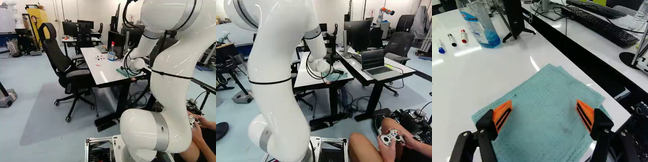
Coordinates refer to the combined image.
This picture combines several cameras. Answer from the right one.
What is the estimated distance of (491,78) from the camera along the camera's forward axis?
242mm

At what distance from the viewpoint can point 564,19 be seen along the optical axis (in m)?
0.464

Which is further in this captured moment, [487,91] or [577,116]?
[487,91]

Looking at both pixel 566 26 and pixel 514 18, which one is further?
pixel 566 26

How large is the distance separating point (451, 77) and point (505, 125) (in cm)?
24.5

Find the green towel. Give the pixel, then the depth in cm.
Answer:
(545, 111), 18.2 cm

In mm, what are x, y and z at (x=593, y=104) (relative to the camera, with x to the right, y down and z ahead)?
(117, 47, 186)

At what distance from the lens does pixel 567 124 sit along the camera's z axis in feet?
0.549

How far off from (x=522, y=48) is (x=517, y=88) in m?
0.189

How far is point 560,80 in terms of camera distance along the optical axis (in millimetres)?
227

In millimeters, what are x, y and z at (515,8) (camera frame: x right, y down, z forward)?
(-84, -227, 237)

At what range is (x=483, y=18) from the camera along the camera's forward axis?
0.250 meters

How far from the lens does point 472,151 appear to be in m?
0.100

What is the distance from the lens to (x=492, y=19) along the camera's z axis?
488 mm

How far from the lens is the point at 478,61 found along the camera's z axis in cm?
28.3

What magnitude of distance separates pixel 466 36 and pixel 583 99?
0.566 meters

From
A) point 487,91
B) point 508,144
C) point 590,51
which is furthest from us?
point 590,51

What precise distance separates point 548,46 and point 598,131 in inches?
12.54
